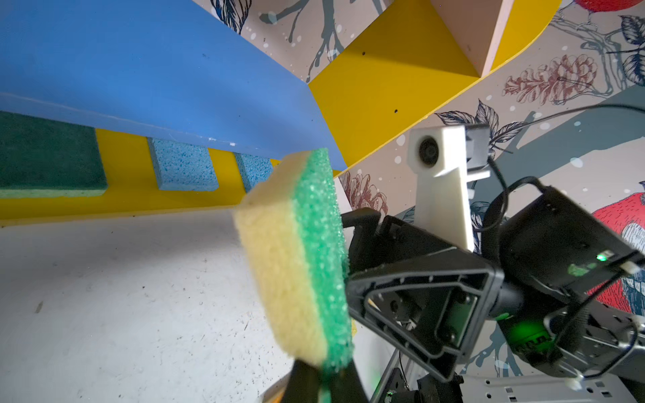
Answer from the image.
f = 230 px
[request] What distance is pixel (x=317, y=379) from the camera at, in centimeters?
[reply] Depth: 6.5 centimeters.
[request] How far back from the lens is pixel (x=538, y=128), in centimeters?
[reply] Pixel (x=538, y=128) sits about 57.0 centimeters away.
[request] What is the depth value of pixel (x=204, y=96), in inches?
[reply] That's 8.4 inches.
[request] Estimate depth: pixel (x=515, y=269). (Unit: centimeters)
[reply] It's roughly 17.7 centimeters from the lens.
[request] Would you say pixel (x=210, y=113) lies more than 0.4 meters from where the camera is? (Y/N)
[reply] N
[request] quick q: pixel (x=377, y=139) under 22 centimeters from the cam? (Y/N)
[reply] N
